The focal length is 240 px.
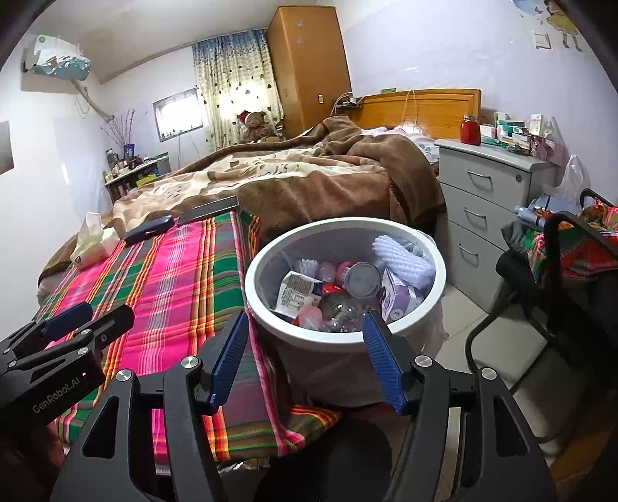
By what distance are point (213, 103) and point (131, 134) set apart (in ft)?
3.529

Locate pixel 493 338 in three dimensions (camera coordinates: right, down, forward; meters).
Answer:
(0.664, 0.284, 0.600)

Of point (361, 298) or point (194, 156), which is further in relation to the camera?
point (194, 156)

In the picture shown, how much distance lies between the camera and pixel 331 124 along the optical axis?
1.518 metres

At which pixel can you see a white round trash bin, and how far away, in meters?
(270, 247), 0.333 meters

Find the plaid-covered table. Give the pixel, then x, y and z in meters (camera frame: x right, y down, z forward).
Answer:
[174, 278], at (-0.192, 0.032, 0.319)

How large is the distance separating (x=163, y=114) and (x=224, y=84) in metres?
0.788

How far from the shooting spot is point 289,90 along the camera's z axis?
1858mm

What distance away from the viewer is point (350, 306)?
28.8 cm

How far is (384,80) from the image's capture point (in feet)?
4.381

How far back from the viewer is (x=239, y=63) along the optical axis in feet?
6.489

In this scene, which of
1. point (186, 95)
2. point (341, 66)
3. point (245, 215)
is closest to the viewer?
point (245, 215)

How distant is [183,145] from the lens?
7.577 ft

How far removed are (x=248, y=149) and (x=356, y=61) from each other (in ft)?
4.179

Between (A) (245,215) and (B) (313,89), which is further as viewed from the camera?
(B) (313,89)

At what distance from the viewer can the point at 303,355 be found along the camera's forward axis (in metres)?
0.222

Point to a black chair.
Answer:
[552,257]

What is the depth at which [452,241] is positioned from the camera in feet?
2.597

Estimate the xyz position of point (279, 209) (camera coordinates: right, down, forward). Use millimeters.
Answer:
(-72, -149, 734)

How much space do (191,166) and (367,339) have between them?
177.6 centimetres
